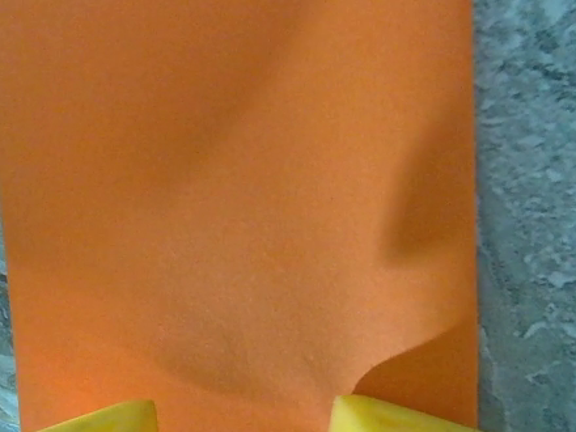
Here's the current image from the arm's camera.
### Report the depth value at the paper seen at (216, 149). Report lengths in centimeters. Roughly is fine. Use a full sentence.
The estimated depth of the paper seen at (216, 149) from the camera is 9 centimeters.

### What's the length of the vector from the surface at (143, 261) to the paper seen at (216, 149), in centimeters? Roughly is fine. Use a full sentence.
Measured point to point, the surface at (143, 261) and the paper seen at (216, 149) are 3 centimeters apart.

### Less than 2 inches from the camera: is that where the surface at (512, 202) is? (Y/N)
N

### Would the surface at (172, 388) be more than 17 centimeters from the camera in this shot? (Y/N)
N

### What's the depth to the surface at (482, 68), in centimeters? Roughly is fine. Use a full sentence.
In camera coordinates, the surface at (482, 68) has a depth of 7 centimeters.

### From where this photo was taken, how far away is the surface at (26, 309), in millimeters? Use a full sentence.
The distance between the lens and the surface at (26, 309) is 115 millimeters.

